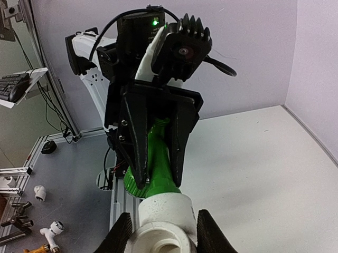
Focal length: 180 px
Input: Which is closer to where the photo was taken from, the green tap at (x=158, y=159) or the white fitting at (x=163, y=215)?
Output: The white fitting sits closer.
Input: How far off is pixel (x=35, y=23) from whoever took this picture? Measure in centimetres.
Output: 46.4 cm, roughly.
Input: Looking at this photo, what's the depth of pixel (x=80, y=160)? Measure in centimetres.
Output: 67.5 cm from the camera.
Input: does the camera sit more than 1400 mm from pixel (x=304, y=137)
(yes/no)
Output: No.
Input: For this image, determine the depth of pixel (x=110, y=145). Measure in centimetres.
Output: 60.5 cm.
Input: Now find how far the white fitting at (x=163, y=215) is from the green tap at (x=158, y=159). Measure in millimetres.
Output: approx 55 mm
